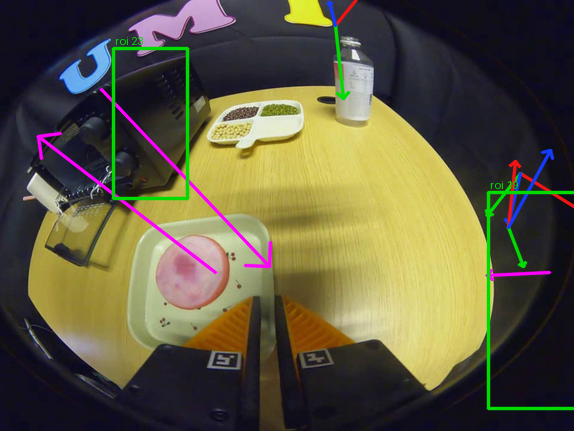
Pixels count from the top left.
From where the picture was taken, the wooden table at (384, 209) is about 7.6 in away.
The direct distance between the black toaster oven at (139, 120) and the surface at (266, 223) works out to 8.0 in.
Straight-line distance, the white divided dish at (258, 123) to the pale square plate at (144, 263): 11.3 in.
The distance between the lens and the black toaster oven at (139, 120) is 5.8 in.
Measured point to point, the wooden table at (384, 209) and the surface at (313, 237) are 3.4 in apart.
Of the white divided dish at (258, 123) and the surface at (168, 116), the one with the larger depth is the white divided dish at (258, 123).
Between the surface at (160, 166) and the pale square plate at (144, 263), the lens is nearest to the pale square plate at (144, 263).
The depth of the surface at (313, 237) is 7.2 in.
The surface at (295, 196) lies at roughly 8.5 in from the camera.
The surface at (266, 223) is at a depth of 7.8 in.
